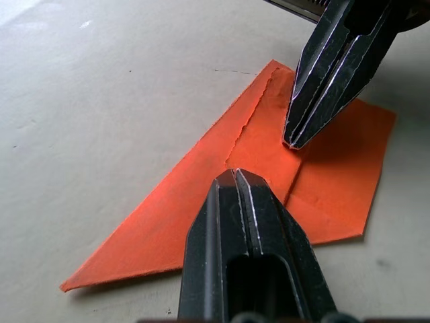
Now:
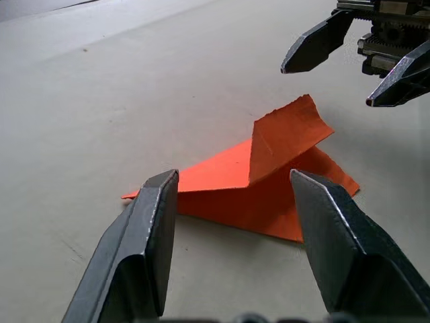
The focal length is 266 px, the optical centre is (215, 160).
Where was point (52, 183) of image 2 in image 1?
out of view
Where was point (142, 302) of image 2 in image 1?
on the gripper
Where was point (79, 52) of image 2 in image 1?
out of view
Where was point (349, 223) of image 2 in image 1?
on the gripper
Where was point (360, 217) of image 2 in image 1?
on the gripper
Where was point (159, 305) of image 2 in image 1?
on the gripper
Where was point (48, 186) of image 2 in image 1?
out of view
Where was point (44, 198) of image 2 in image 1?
out of view
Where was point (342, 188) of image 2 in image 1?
on the gripper
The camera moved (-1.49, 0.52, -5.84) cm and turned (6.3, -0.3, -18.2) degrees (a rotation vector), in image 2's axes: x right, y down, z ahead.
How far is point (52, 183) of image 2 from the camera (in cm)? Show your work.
Same point in image 1: out of view, so can't triangulate
Estimated depth ≈ 13.9 cm
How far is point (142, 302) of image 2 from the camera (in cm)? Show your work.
Same point in image 1: it moves with the camera, so can't triangulate
Estimated depth ≈ 6.5 cm
